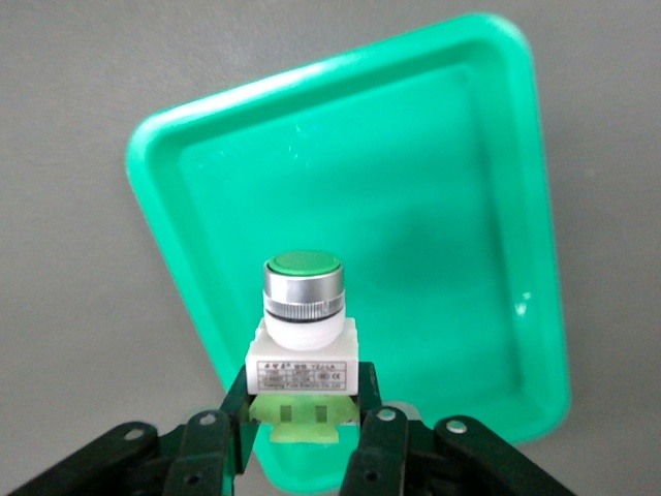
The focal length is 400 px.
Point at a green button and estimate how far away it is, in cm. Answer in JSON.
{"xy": [306, 262], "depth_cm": 14.2}
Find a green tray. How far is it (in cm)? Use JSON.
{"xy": [390, 155], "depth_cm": 28.8}
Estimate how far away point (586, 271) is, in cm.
32.3
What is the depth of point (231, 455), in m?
0.116
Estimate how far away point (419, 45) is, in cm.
24.4
